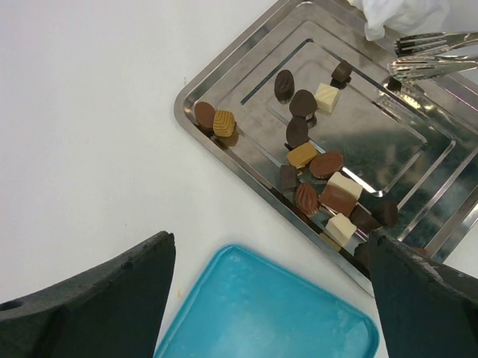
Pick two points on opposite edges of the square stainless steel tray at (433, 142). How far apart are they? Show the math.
Actual span ≈ 35.1 cm
Opposite edges: (247, 29), (470, 226)
Apparent span = √((470 - 247)² + (226 - 29)²) = 298 px
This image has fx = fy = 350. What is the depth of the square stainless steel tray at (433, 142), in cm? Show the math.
Depth = focal length · actual span / apparent span = 350 · 35.1 / 298 = 41.2 cm
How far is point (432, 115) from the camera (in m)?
0.393
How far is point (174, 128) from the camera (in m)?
0.421
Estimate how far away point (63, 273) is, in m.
0.384
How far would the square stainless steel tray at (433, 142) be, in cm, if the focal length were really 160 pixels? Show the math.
Depth = focal length · actual span / apparent span = 160 · 35.1 / 298 = 18.8 cm
